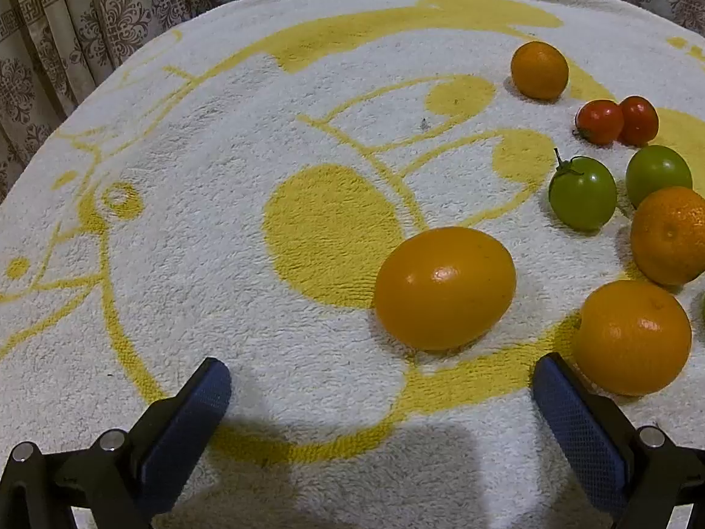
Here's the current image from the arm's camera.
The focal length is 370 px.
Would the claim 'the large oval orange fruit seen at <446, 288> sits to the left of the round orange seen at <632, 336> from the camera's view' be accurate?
yes
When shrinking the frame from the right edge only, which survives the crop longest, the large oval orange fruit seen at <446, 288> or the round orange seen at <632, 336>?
the large oval orange fruit
